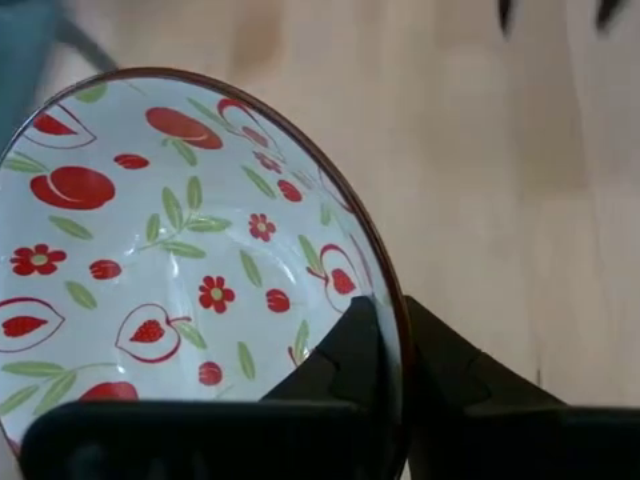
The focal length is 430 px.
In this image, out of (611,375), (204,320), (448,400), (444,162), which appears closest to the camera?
(448,400)

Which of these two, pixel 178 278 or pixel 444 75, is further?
pixel 444 75

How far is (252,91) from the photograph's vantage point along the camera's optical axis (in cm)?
36.0

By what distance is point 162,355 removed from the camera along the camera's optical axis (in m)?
0.16

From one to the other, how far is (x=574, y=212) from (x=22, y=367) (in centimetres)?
28.5

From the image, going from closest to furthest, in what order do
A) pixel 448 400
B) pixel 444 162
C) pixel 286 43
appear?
pixel 448 400 < pixel 444 162 < pixel 286 43

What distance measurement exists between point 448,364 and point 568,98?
0.937ft

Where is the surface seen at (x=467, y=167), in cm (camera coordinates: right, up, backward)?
(9.9, 4.8, -28.5)

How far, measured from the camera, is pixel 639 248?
238 mm

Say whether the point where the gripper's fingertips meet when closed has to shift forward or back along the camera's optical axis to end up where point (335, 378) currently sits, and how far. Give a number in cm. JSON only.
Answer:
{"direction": "back", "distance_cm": 4.3}

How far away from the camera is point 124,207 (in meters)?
0.16

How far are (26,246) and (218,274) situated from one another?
6.9cm

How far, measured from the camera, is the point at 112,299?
16.2 cm

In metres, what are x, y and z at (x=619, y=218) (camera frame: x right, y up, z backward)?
(0.177, 0.013, -0.247)

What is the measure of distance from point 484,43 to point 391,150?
11.0 centimetres

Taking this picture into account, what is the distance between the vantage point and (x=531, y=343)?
23.4 centimetres

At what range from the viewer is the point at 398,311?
0.271 ft

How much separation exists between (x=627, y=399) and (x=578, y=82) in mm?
205

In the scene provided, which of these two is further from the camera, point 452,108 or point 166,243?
point 452,108

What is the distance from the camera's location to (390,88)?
1.066 ft

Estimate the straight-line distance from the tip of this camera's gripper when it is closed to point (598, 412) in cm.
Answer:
7.5

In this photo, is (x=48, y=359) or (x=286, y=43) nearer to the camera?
(x=48, y=359)

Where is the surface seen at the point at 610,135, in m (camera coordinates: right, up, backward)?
(0.185, 0.067, -0.268)

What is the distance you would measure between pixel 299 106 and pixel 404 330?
11.41 inches

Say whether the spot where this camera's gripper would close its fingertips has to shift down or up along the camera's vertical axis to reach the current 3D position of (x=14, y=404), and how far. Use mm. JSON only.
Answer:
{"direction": "down", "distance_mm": 36}

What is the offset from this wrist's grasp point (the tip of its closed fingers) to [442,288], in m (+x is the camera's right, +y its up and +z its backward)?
(0.060, -0.009, -0.151)

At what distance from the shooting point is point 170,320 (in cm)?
15.9
